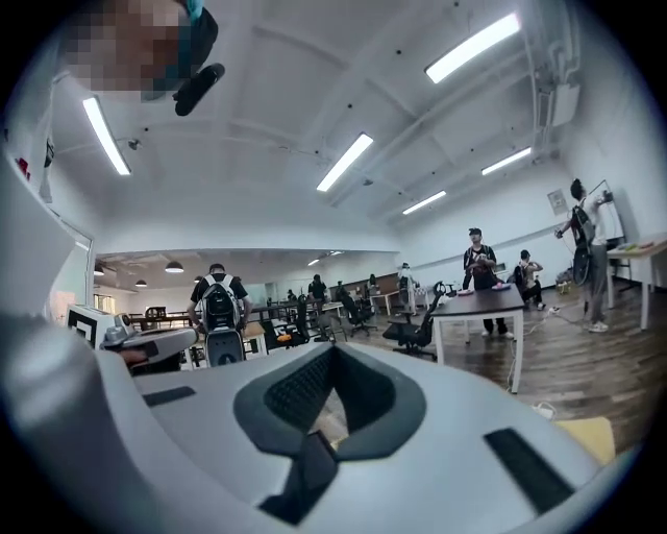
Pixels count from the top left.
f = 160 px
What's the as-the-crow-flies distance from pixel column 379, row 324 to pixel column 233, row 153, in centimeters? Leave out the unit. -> 496.3
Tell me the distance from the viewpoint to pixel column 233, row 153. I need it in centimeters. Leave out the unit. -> 216.2
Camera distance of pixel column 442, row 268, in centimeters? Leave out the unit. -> 429.6
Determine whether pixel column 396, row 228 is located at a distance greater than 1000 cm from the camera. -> no
